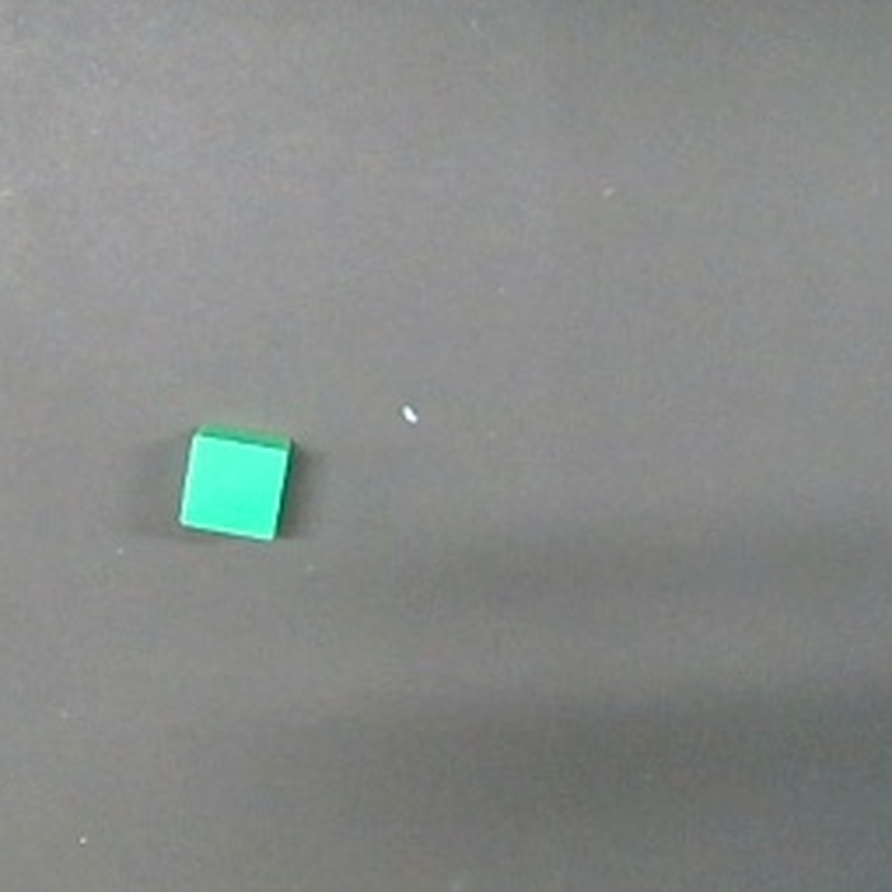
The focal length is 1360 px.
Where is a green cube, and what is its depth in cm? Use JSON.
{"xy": [232, 473], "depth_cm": 51.8}
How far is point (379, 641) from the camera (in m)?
0.553
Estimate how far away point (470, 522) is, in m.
0.545
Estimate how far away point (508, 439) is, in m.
0.539
